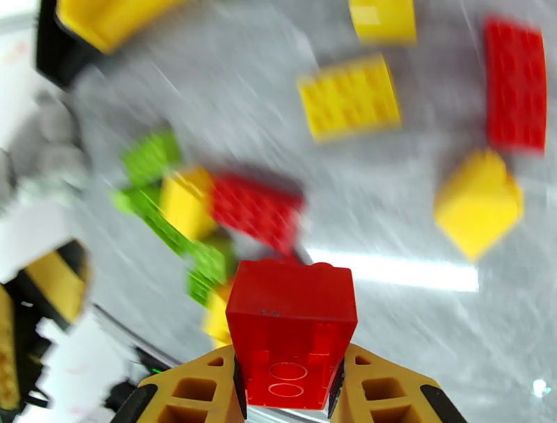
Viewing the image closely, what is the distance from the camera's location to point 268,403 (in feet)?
0.283

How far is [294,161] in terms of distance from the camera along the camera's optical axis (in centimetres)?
18.3

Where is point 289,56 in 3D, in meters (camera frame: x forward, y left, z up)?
(0.158, -0.001, 0.094)

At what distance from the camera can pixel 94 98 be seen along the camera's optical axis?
0.892ft

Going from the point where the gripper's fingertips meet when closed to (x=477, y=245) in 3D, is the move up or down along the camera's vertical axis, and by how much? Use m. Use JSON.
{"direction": "up", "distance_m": 0.033}

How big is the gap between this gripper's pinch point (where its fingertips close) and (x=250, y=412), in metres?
0.376

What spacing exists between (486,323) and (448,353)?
0.039 metres

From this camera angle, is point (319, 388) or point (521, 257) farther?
point (521, 257)

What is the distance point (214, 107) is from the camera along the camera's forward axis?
0.197 metres

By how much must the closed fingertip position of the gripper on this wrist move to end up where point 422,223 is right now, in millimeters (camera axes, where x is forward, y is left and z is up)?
(68, -76, 43)

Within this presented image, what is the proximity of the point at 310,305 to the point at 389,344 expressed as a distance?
16.8 cm

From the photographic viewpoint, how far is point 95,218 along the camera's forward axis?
0.366 meters

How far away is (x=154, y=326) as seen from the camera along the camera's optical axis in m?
0.391

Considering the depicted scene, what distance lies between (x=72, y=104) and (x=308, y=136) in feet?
1.188

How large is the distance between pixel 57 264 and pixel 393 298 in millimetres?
227

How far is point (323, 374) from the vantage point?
3.03 inches

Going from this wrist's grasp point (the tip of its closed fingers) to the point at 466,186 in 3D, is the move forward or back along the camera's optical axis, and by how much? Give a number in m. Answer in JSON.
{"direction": "forward", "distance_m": 0.022}

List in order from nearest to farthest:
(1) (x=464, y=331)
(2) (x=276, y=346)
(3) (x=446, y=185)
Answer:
(2) (x=276, y=346), (3) (x=446, y=185), (1) (x=464, y=331)

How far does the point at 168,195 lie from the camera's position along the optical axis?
205 millimetres

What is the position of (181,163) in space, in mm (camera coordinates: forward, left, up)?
(231, 87, 40)

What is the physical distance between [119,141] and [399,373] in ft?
1.031

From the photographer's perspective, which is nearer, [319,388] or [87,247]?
[319,388]

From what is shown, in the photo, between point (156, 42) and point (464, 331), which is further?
point (156, 42)

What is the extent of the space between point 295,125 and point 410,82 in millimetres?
74

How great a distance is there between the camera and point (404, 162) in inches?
5.95

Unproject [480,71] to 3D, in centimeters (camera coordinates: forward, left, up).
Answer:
(11.2, -10.0, 7.3)

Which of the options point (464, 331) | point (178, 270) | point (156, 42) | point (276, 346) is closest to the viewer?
point (276, 346)
